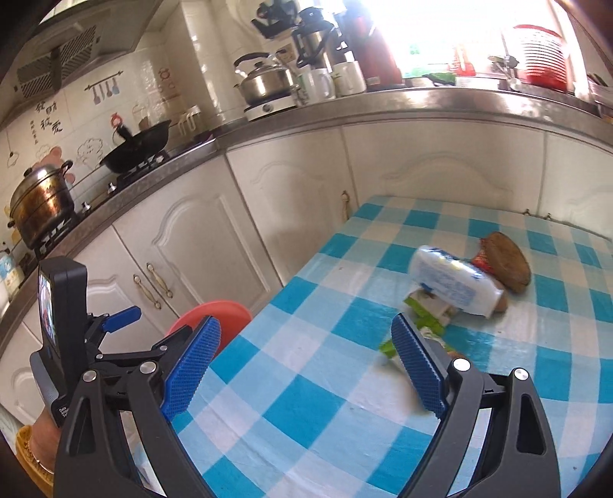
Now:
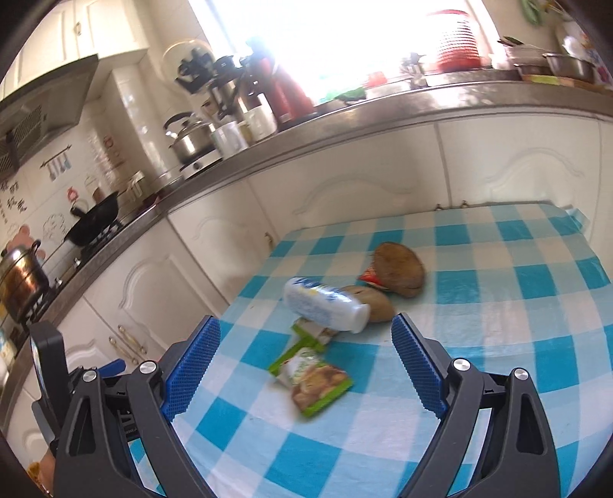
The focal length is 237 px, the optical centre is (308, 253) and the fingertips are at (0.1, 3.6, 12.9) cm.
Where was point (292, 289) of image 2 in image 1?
[428, 257]
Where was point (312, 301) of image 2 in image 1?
[454, 275]
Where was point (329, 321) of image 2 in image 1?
[468, 301]
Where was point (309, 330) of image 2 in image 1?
[429, 308]
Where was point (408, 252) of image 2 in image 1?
[515, 247]
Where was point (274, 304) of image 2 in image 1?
[371, 270]
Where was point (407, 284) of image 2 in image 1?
[520, 279]
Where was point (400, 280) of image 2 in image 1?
[514, 274]
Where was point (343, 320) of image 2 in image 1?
[483, 303]
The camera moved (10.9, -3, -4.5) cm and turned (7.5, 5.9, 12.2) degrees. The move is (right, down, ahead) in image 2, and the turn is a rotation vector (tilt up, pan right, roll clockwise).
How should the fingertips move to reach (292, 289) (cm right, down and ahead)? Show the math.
In image 1: (428, 257)
Lens distortion: too large to triangulate
Depth by eye ~ 25.6 cm
Right of the camera = (x - centre x) * depth / focal length = (292 - 308) * 25.6 / 237 = -1.7 cm
Down from the camera = (y - centre y) * depth / focal length = (289 - 253) * 25.6 / 237 = 3.9 cm
From the fingertips = (right, down, depth) - fingertips = (-1.7, 3.9, 25.6) - (0.1, 3.6, 12.9) = (-1.8, 0.3, 12.7) cm
Between the fingers? no
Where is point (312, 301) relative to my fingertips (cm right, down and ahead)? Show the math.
In image 1: (454, 275)
Lens distortion: too large to triangulate
Depth by eye ~ 23.3 cm
Right of the camera = (x - centre x) * depth / focal length = (312 - 308) * 23.3 / 237 = 0.4 cm
Down from the camera = (y - centre y) * depth / focal length = (301 - 253) * 23.3 / 237 = 4.7 cm
From the fingertips = (right, down, depth) - fingertips = (0.4, 4.7, 23.3) - (0.1, 3.6, 12.9) = (0.3, 1.1, 10.4) cm
Between the fingers? no
